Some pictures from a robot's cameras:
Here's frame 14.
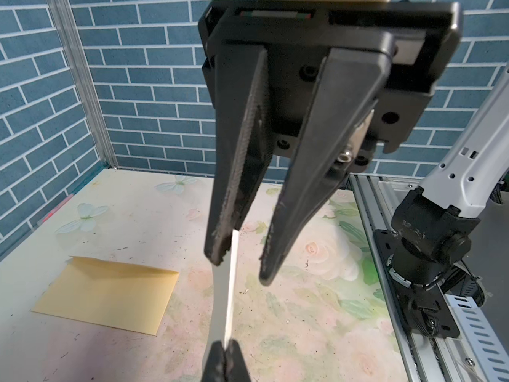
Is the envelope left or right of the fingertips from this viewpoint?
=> left
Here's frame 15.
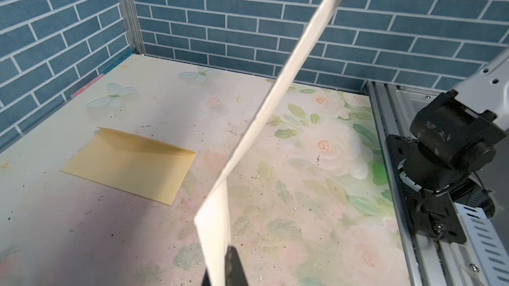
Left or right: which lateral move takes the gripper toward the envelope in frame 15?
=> left
